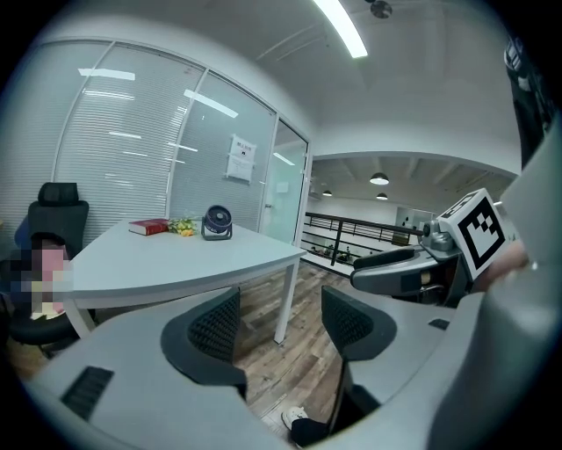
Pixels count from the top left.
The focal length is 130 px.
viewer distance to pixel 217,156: 121 centimetres.
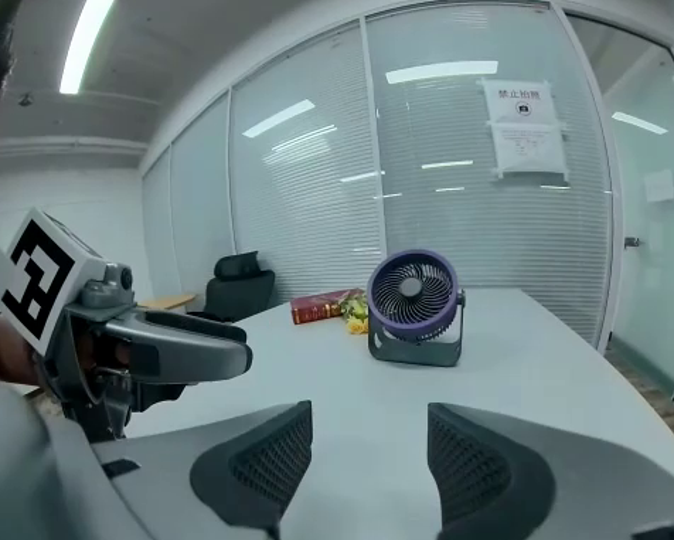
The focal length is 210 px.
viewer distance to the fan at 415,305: 32 centimetres.
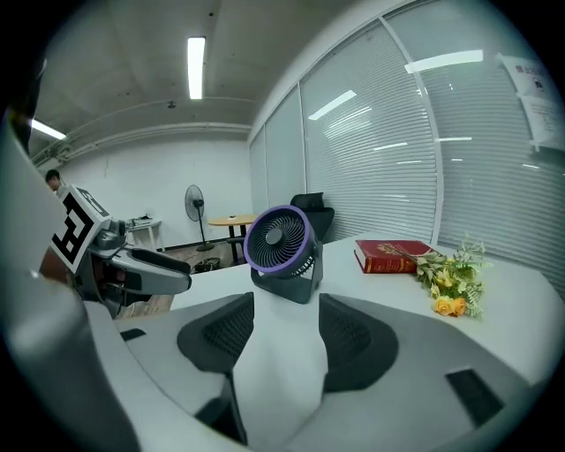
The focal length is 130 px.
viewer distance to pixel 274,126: 176 centimetres.
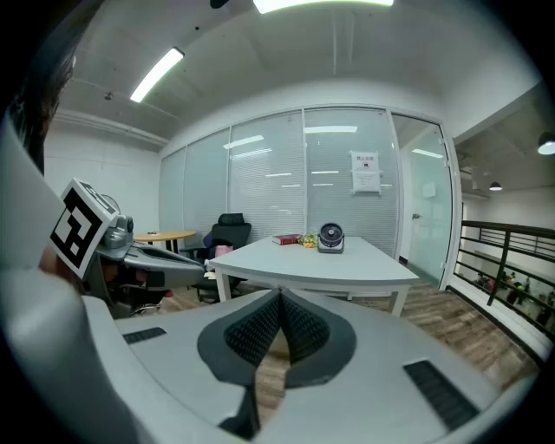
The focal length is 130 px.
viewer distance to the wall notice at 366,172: 125 centimetres.
